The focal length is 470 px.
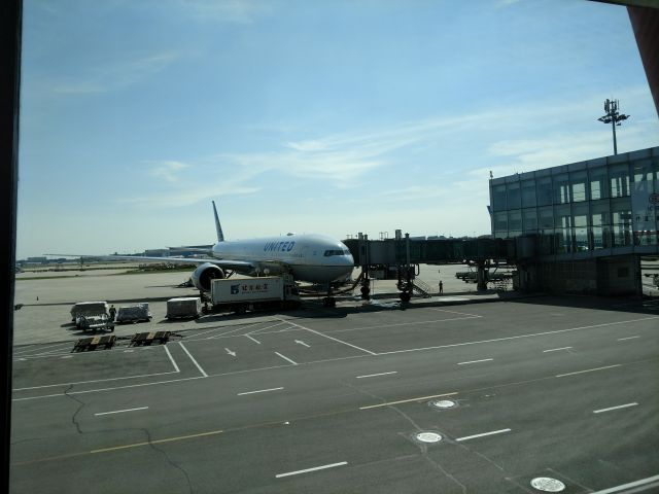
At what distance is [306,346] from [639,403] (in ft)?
49.3

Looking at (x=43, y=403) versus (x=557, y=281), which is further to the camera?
(x=557, y=281)

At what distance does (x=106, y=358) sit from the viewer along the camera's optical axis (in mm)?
23125

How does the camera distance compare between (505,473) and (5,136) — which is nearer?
(5,136)

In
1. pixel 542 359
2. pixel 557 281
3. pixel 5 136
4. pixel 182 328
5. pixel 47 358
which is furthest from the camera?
pixel 557 281

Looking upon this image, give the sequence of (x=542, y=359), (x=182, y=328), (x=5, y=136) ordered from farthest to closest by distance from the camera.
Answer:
(x=182, y=328) > (x=542, y=359) > (x=5, y=136)

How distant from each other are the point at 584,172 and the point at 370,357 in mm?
33026

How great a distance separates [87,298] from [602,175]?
2107 inches

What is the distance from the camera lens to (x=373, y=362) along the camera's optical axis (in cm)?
2031

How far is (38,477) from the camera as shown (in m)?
10.2

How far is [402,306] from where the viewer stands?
40.1m

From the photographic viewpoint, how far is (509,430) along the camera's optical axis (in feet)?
39.2

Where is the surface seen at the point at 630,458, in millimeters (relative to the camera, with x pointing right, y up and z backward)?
(6486, -4557, -10047)

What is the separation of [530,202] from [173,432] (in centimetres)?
4485

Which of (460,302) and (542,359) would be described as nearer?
(542,359)

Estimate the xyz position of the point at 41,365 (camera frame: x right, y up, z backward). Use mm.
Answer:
(-13494, -5576, -21875)

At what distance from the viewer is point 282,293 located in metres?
39.2

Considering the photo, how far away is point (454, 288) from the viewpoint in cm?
5556

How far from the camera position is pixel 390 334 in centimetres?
2723

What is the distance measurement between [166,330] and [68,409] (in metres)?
15.0

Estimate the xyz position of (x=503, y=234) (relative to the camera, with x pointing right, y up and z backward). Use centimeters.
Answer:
(1923, 143, -5172)

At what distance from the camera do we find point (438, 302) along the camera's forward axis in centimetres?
4247

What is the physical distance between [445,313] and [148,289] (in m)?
44.7
